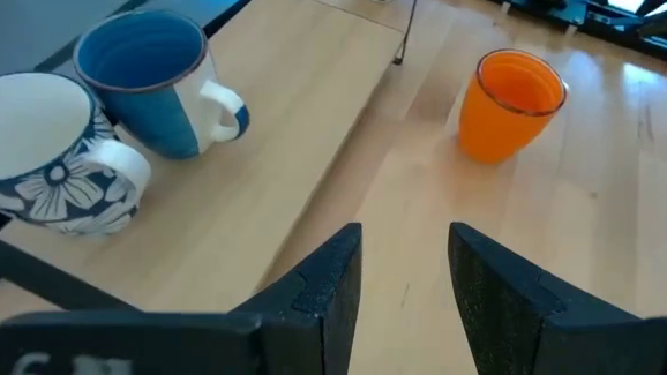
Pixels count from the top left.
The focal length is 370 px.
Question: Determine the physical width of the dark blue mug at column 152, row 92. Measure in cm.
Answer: 8.1

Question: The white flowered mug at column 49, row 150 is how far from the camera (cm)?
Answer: 22.2

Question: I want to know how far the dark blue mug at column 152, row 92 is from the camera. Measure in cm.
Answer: 24.9

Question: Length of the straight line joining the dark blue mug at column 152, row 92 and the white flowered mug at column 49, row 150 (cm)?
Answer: 6.8

